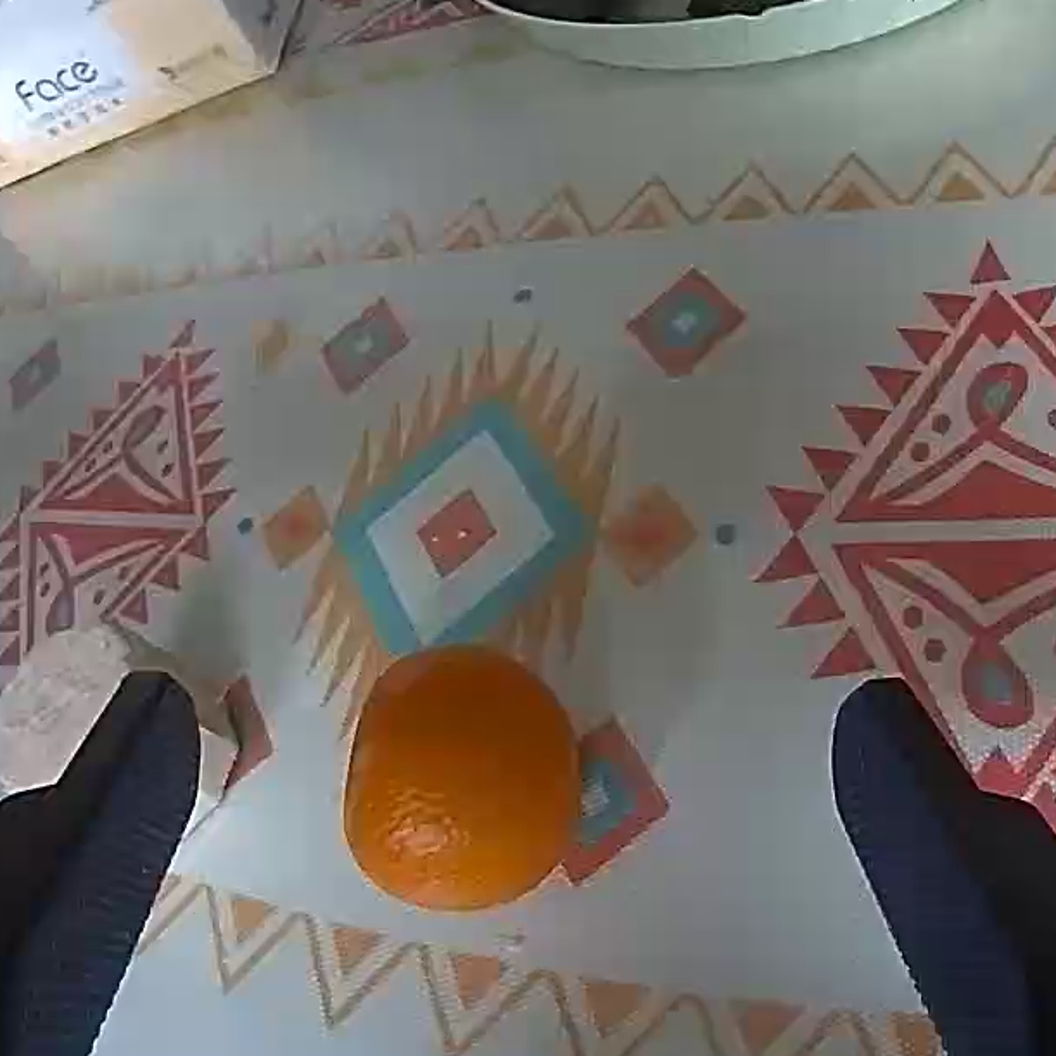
In this photo, the way the tissue box at 106,25 must go, left or right, to reach the orange at 462,778 is right.
To place the orange at 462,778 at the pale beige puffed cake, the robot would have to move it horizontally to the left in the image.
Looking at the image, the pale beige puffed cake is positioned relative to the tissue box at 106,25 in this vertical direction: down.
